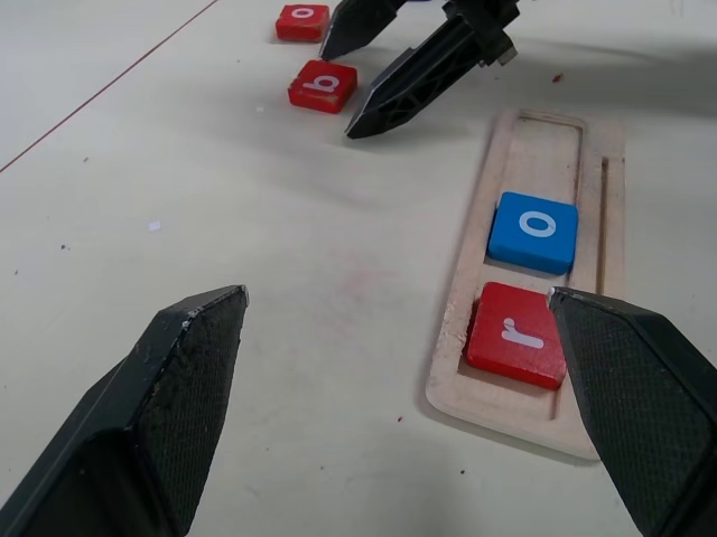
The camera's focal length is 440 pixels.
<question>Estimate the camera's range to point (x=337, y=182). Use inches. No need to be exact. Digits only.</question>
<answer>8</answer>
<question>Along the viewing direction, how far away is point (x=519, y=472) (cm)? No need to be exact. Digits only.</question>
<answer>13</answer>
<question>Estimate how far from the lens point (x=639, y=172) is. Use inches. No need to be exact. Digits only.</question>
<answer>8</answer>
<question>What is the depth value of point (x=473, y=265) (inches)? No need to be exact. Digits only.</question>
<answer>7</answer>
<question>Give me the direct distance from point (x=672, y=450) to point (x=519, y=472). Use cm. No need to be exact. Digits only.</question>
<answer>8</answer>
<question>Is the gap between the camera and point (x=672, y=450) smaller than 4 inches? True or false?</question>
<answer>True.</answer>
